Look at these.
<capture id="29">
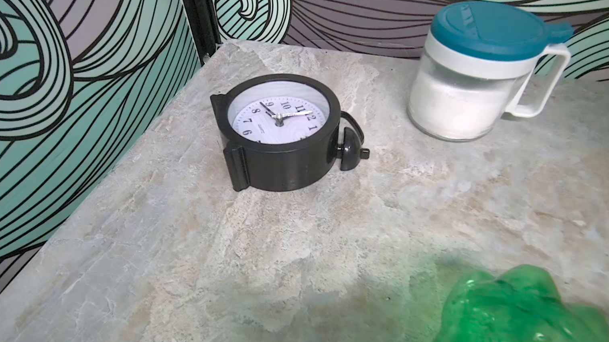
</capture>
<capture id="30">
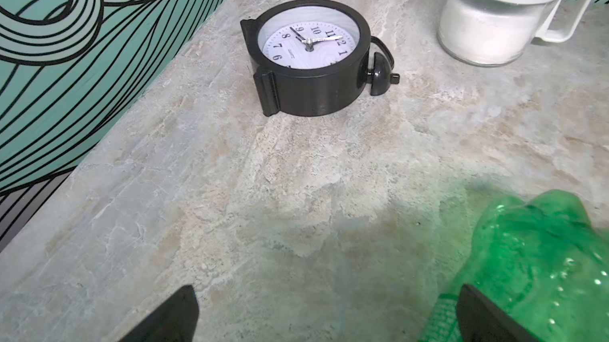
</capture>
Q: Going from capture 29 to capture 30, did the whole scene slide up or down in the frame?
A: up
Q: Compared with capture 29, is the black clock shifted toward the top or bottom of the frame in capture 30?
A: top
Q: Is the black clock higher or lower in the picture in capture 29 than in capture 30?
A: lower
